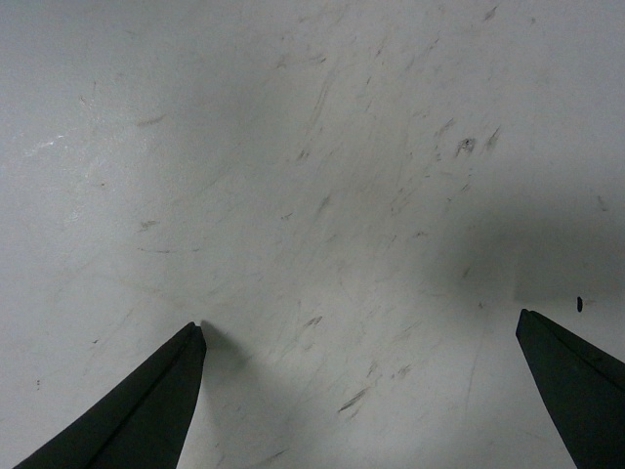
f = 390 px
I'd like the distance from the camera to the point at x=598, y=302. Measure in cm. Number only.

11.1

the depth at the point at x=226, y=294 in cm? Number only.

10.1

From this vantage point, how far off is the point at x=263, y=15 in cm? Number only.

9.5

Based on this photo, what's the distance between the point at x=598, y=302 and the point at x=263, y=15 in cm? Number only.

12.0

